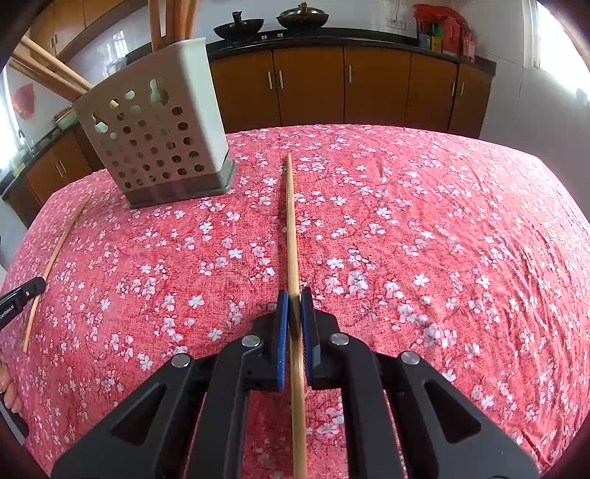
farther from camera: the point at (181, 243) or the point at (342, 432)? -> point at (181, 243)
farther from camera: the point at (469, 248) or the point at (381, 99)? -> point at (381, 99)
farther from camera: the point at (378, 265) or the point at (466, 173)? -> point at (466, 173)
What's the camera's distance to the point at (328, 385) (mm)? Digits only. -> 62
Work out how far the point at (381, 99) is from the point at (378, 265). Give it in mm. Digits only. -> 1394
